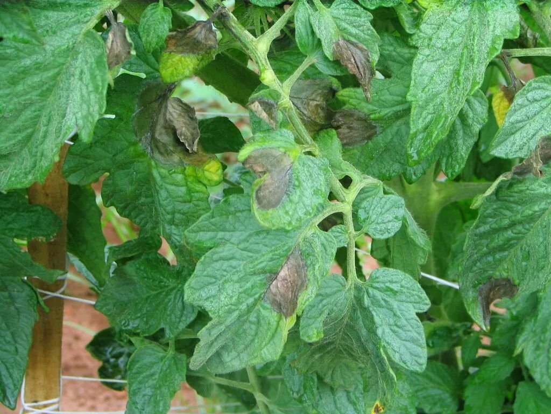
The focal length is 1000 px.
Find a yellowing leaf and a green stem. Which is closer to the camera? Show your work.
Yellowing leaf: pixel (500, 107), depth ≈ 51.4 cm
Green stem: pixel (350, 250), depth ≈ 44.0 cm
Depths: 44.0 < 51.4
Closer to the camera: green stem
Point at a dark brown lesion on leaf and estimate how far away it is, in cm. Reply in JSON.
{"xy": [288, 284], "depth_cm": 41.5}
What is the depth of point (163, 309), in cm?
53.0
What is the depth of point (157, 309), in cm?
53.2
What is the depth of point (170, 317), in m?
0.527
